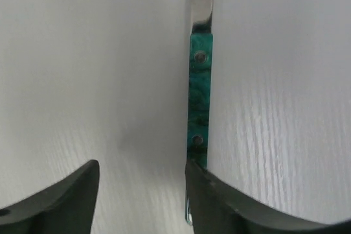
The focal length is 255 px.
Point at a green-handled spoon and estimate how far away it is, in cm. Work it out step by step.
Location: (200, 95)
Opposite edges: (189, 69), (210, 70)
Size in pixels = √((210 - 189)² + (70 - 69)²) = 21 px
Real size ≈ 1.2 cm
Depth = focal length × real size / size in pixels = 255 × 1.2 / 21 = 14.6 cm
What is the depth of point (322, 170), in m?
0.148
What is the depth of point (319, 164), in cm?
14.8
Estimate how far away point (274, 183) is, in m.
0.154
